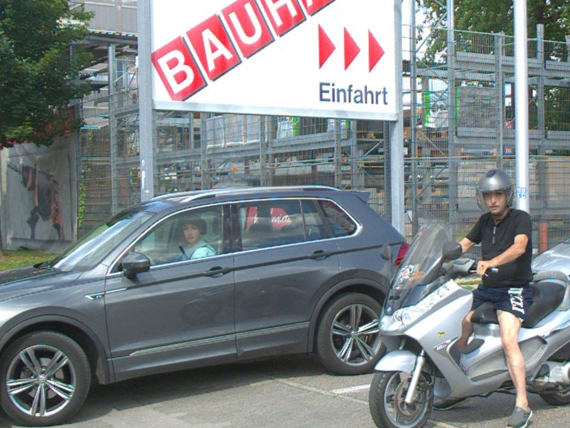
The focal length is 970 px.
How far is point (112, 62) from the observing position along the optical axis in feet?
93.1

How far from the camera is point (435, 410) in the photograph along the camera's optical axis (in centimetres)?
644

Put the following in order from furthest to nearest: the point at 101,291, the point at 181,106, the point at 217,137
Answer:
the point at 217,137 > the point at 181,106 > the point at 101,291

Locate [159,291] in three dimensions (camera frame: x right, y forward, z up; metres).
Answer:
(-1.01, 7.79, -0.59)

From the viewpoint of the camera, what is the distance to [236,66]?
42.9 feet

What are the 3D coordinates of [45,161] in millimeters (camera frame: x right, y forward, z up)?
(-7234, 29587, 1521)

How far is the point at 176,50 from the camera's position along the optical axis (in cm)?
1255

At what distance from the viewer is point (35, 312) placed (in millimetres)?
7361

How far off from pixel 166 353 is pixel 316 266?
148 centimetres

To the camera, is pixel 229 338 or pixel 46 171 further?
pixel 46 171

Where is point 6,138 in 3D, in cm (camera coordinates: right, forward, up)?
(-768, 2694, 197)

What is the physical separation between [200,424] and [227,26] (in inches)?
278

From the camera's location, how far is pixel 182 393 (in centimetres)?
808

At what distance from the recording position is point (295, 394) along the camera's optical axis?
7654 millimetres

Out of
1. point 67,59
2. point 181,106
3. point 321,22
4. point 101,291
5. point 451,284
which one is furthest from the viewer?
point 67,59

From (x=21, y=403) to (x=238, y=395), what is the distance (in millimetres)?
1677

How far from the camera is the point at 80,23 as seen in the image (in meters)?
26.1

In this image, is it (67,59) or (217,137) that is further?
(67,59)

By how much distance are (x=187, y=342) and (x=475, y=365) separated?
2456 mm

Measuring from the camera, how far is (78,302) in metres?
7.45

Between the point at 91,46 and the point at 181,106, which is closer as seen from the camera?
the point at 181,106

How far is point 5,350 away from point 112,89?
1991 cm

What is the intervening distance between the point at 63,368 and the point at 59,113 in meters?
20.0
